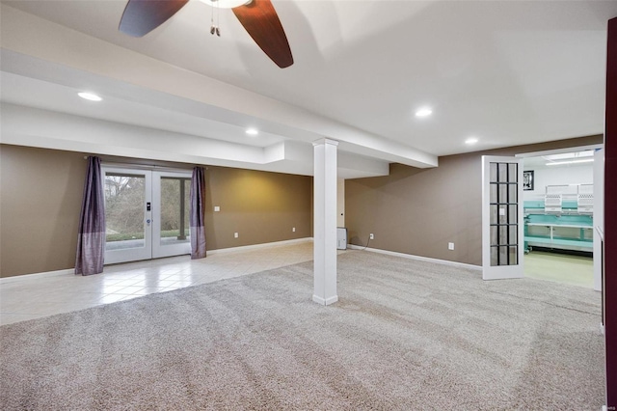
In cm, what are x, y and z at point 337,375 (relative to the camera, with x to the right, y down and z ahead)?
(22, 126, 177)

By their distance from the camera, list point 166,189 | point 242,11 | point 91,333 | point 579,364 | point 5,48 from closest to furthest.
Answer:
point 242,11 < point 5,48 < point 579,364 < point 91,333 < point 166,189

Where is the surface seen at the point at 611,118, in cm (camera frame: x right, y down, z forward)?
(162, -47, 127)

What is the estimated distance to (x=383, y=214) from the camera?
20.4ft

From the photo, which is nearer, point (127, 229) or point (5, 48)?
point (5, 48)

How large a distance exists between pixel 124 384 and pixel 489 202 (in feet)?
17.4

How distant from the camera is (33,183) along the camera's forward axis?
13.0ft

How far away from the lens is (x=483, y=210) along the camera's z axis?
4.18 m

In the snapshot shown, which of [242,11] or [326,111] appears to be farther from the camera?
[326,111]

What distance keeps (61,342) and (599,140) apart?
23.6 feet

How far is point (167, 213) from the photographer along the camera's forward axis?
544cm

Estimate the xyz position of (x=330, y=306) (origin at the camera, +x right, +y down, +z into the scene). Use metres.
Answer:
(0.27, 1.26, 2.99)

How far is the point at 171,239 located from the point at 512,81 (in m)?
6.38

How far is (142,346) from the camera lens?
2.13 metres

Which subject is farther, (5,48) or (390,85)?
(390,85)

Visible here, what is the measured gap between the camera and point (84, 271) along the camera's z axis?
4195 millimetres

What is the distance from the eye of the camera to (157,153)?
423cm

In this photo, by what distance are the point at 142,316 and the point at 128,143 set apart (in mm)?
2536

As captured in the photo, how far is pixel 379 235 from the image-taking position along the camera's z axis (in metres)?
6.28

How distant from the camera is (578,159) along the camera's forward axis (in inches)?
212

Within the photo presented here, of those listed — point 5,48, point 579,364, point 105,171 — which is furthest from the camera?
point 105,171

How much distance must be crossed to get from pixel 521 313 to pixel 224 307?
3.54m

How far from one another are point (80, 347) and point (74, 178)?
11.7 feet
